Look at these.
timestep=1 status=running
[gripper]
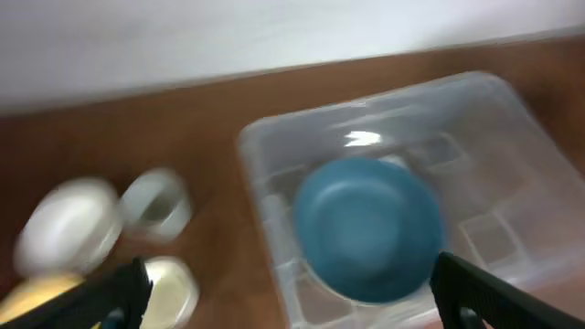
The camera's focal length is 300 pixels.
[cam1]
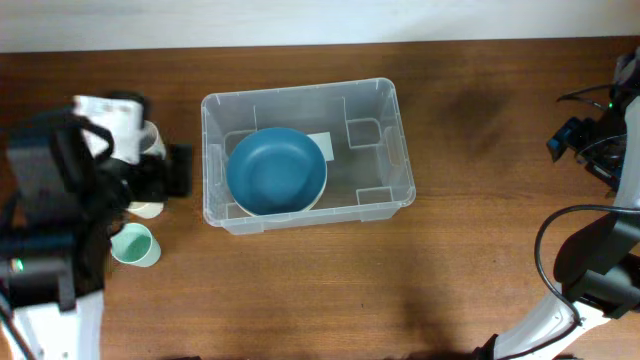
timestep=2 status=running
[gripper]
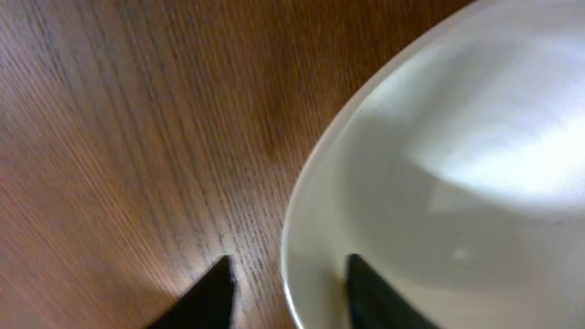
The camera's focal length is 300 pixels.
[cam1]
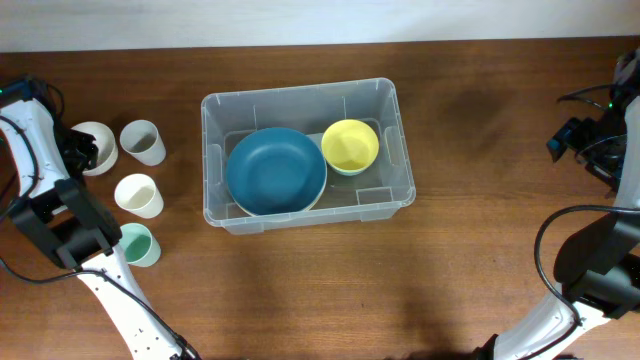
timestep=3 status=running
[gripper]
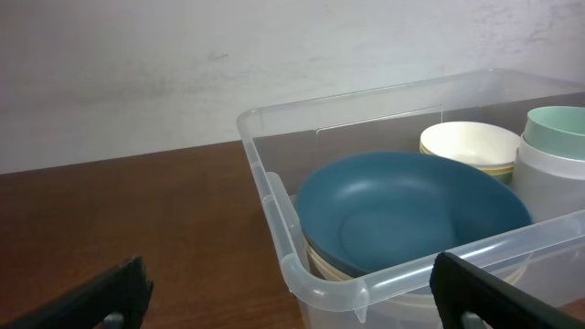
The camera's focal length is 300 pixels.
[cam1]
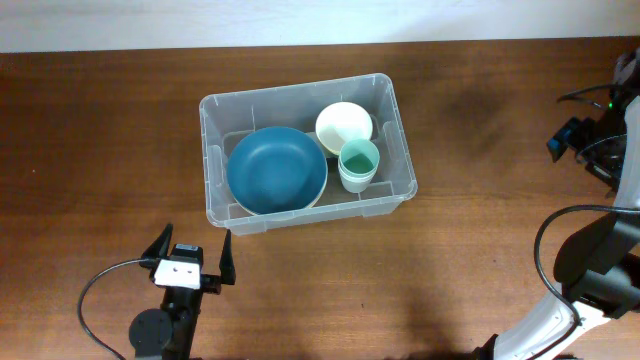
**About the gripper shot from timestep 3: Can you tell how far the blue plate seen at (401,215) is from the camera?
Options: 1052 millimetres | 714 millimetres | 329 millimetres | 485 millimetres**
329 millimetres

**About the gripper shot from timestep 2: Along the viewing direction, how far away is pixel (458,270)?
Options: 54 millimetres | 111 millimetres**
111 millimetres

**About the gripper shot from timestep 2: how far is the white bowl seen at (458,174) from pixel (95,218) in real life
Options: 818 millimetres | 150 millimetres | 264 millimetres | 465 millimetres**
150 millimetres

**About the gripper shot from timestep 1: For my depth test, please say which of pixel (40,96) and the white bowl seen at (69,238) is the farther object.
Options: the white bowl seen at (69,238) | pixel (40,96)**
pixel (40,96)

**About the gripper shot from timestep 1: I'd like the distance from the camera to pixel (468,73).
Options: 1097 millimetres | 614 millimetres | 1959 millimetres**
614 millimetres

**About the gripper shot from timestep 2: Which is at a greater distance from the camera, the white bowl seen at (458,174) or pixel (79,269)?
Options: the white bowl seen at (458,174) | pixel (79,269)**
pixel (79,269)

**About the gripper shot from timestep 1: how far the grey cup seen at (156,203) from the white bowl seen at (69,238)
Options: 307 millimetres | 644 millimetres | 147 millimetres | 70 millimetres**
147 millimetres

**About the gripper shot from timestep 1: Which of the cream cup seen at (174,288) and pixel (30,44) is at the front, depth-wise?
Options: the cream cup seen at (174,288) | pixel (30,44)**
the cream cup seen at (174,288)

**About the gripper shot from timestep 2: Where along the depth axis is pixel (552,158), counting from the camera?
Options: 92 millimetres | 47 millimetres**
92 millimetres

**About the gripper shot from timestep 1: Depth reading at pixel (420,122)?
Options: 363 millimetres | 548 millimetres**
548 millimetres

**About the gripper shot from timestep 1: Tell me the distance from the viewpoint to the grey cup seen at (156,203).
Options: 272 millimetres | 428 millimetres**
428 millimetres

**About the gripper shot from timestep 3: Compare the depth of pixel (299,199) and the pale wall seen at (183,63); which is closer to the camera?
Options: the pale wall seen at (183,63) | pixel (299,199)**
pixel (299,199)

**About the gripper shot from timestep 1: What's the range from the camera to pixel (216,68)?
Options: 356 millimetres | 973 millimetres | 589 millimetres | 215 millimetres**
589 millimetres

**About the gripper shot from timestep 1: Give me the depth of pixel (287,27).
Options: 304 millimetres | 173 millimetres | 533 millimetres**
533 millimetres

